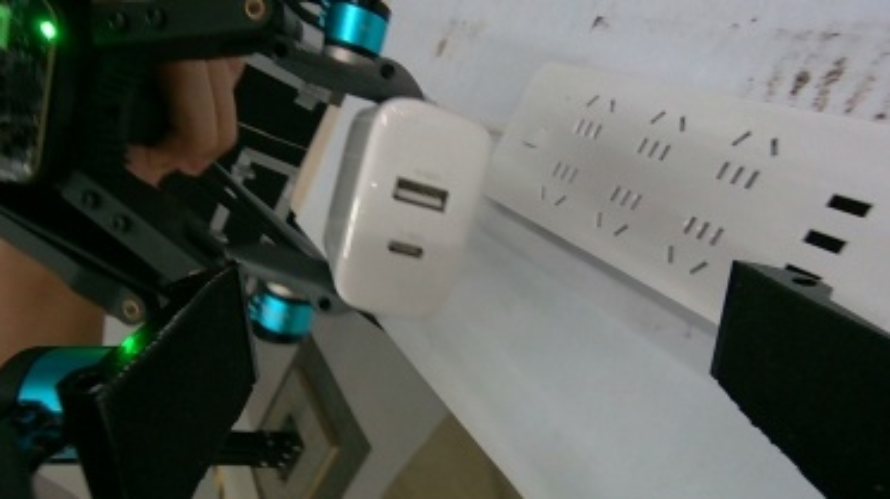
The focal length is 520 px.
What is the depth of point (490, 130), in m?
0.374
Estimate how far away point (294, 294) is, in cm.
15.2
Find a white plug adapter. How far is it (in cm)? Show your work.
Pixel: (418, 149)
Endpoints: (374, 311), (430, 106)
Size in pixels = sqrt((430 - 374)^2 + (311 - 106)^2) = 213 px
Physical size ≈ 5.2 cm
Depth = focal length * physical size / size in pixels = 520 * 5.2 / 213 = 12.7 cm
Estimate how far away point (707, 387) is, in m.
0.224
